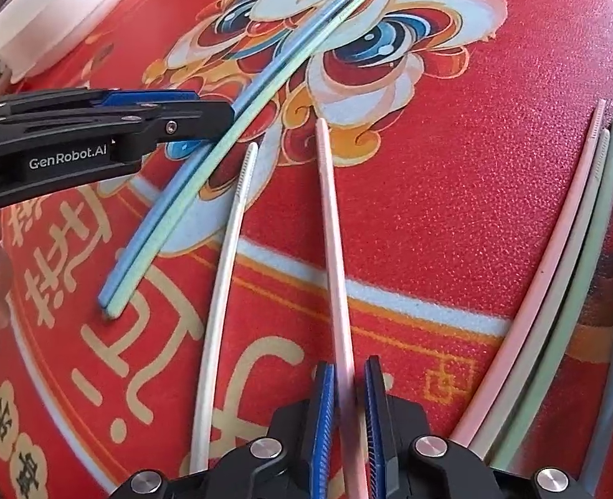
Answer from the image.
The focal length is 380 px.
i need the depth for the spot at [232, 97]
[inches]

About 7.8 inches

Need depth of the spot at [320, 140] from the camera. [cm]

About 16.5 centimetres

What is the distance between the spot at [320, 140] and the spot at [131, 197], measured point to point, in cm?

About 11.0 centimetres

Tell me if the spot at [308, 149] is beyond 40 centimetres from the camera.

No

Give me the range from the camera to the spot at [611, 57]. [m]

About 0.137 metres

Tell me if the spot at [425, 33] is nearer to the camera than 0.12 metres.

No

